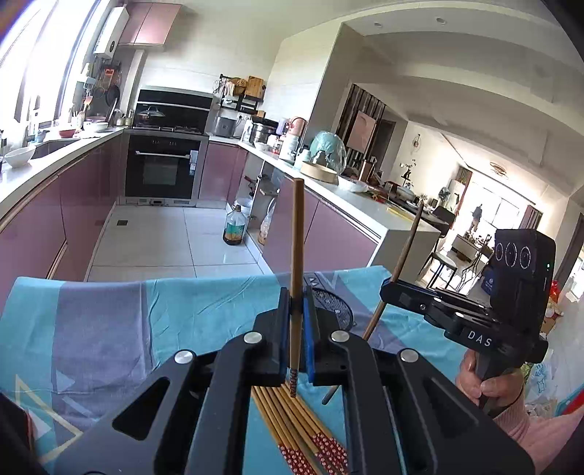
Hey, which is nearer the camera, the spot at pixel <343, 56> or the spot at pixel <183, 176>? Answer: spot at pixel <343, 56>
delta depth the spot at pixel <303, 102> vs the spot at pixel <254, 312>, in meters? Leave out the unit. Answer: 1.38
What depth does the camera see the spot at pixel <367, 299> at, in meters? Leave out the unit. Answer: 0.47
